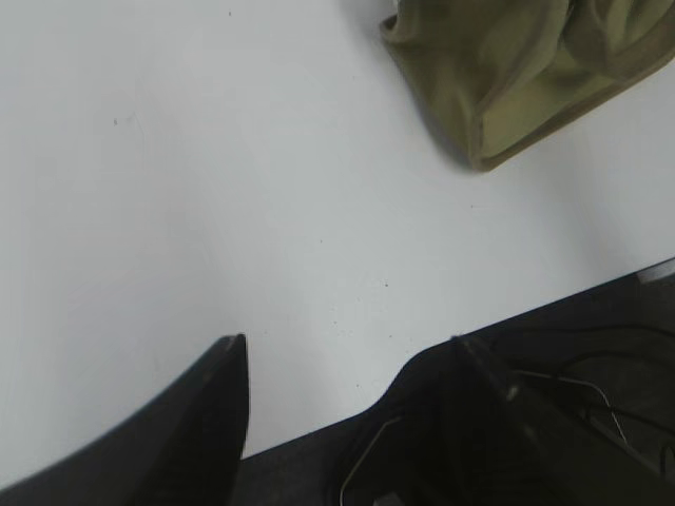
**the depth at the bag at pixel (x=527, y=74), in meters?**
0.320m

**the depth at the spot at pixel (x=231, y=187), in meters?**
0.395m

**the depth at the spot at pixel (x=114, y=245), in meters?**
0.374m

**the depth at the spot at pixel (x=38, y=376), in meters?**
0.347m

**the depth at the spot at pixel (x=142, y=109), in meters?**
0.407m

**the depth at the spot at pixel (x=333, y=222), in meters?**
0.395m

